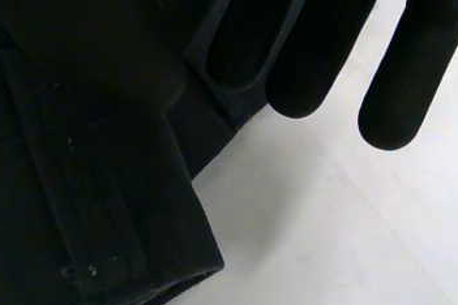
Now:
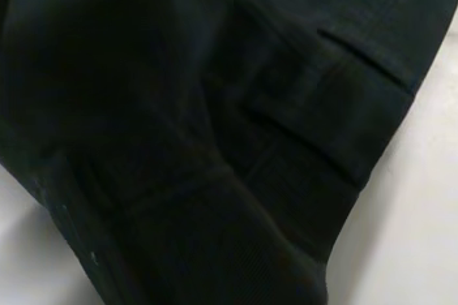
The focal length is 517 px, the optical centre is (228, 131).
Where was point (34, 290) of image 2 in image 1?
out of view
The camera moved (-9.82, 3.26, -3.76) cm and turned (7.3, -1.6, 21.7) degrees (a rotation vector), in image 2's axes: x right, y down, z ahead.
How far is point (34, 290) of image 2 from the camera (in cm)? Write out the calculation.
In image 1: out of view, so can't triangulate
Depth ≈ 16.5 cm
